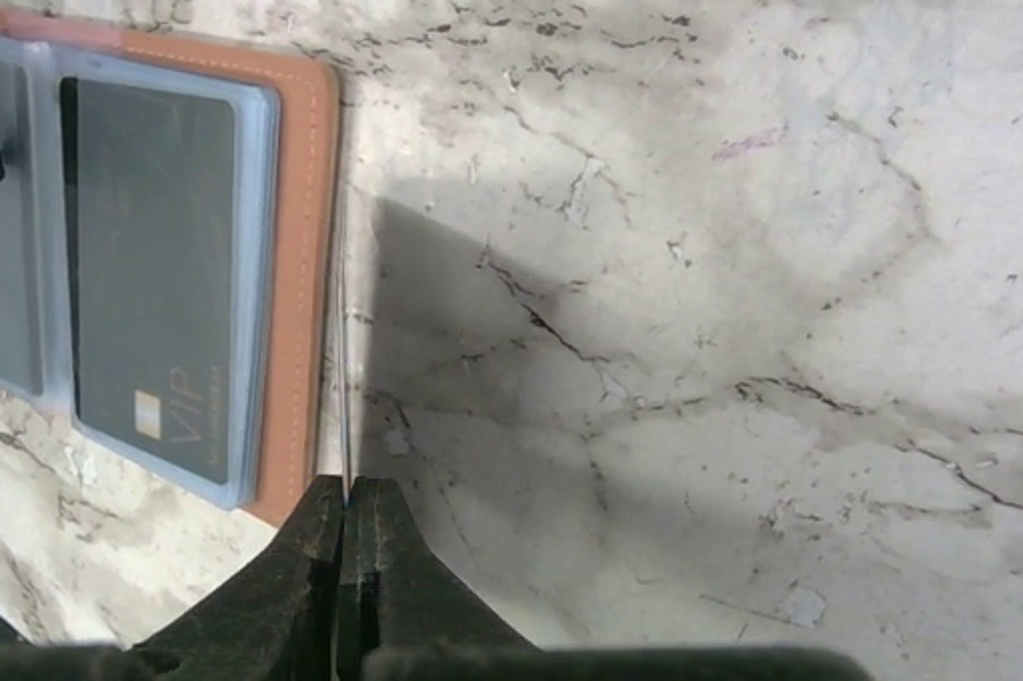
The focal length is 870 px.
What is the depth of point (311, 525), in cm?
11.6
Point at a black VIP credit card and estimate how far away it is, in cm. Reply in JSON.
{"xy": [149, 139], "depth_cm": 18.4}
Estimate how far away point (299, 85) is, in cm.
16.6
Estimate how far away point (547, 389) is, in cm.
16.1
